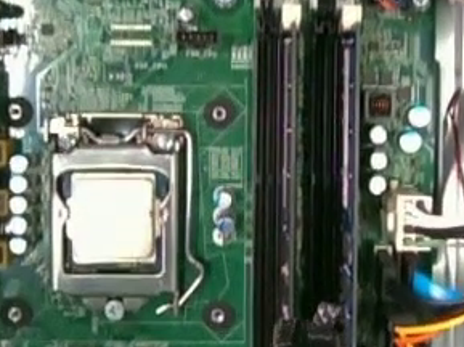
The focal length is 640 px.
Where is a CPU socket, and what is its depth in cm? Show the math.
Location: (121, 166)
Edge pixels: (121, 114), (121, 298)
Size in pixels = 298 − 114 = 184 px
Real size ≈ 6.7 cm
Distance = focal length × real size ÷ size in pixels = 640 × 6.7 ÷ 184 = 23.3 cm
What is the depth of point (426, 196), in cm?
21.7
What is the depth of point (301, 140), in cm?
23.4
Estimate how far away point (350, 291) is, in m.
0.216
